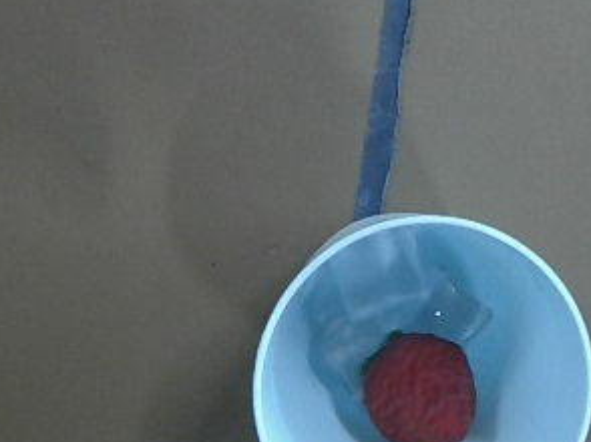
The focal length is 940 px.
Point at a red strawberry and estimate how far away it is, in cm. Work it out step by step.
Position in the image: (419, 384)
Edge pixels: (364, 392), (475, 392)
Size in the image = 475 - 364 = 111 px
Real size ≈ 3.1 cm
Distance = focal length · real size / size in the image = 940 · 3.1 / 111 = 26.3 cm
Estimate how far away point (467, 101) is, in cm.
29.2
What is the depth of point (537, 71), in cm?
29.4
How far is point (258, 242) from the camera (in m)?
0.287
